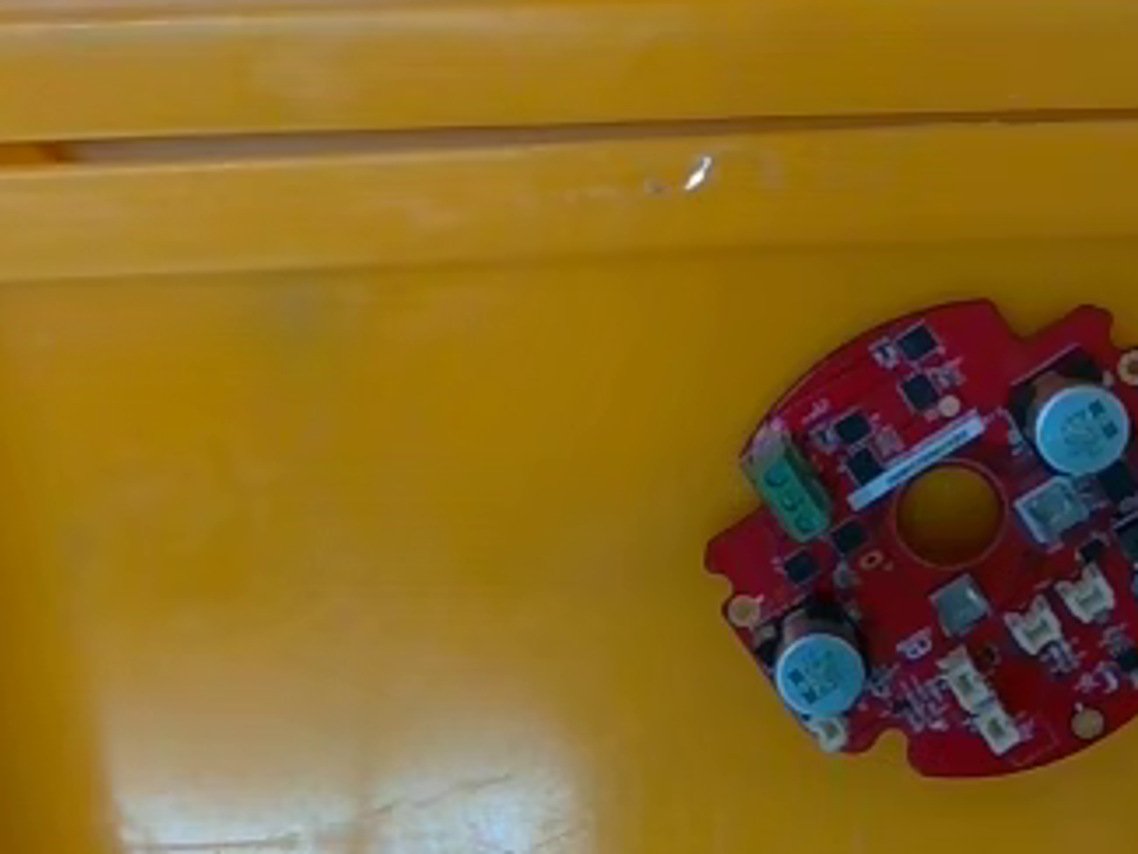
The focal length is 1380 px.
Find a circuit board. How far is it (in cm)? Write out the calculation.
Location: (1083, 589)
Endpoints: (856, 342), (1091, 744)
Size in the image = √((1091 - 856)² + (744 - 342)²) = 466 px
True size ≈ 9.1 cm
Distance from the camera = focal length · true size / size in the image = 1380 · 9.1 / 466 = 26.9 cm
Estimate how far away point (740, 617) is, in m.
0.261
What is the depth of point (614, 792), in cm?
28.2
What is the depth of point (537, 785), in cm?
28.1
